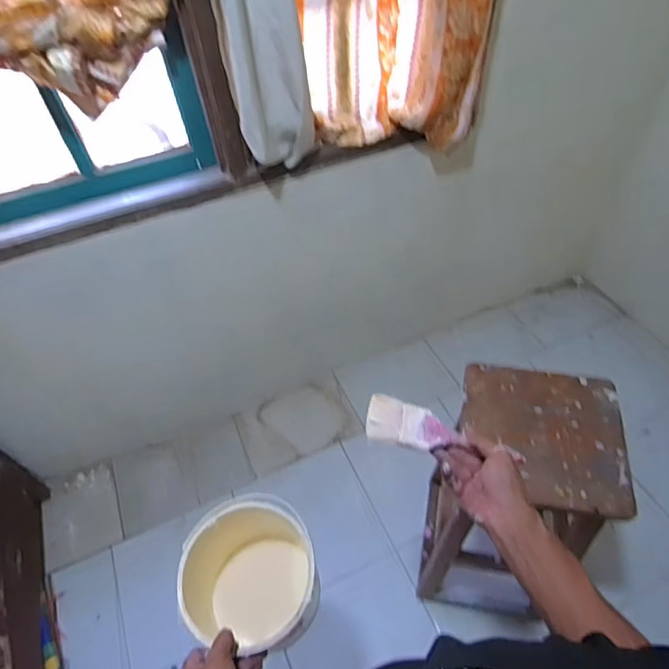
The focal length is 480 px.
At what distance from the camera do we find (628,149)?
1.43m

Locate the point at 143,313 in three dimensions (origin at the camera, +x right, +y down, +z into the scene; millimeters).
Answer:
(-572, -64, 1447)

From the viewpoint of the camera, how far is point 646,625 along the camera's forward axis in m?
1.21

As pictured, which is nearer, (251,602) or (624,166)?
(251,602)

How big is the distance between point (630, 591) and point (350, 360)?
3.258ft

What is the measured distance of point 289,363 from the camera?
1627 millimetres

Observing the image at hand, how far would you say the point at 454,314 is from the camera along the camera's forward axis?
1688 millimetres

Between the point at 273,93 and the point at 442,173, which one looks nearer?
the point at 273,93

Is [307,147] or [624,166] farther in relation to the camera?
[624,166]

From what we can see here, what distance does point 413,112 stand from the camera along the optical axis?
110.5 cm

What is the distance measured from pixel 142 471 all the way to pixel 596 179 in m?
1.73

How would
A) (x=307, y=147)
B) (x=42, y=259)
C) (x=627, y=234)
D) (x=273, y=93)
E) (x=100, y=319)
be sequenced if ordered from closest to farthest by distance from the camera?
(x=273, y=93) → (x=307, y=147) → (x=42, y=259) → (x=100, y=319) → (x=627, y=234)

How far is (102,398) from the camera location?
147.7 centimetres

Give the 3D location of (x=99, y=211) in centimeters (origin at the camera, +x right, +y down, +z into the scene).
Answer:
(-52.7, -27.4, 107.9)

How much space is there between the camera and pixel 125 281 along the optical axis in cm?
137.9

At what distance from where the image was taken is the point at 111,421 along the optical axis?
1.51 m

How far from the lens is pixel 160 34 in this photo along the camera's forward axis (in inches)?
34.85

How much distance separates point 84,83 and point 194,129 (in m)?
0.26

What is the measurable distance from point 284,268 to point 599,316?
1107 millimetres

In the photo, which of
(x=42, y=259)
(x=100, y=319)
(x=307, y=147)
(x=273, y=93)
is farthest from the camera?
(x=100, y=319)

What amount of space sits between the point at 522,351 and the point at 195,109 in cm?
128.7

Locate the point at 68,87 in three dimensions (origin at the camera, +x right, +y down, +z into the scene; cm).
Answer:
(-46.0, -42.8, 83.5)

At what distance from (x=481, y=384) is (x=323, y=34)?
2.639ft
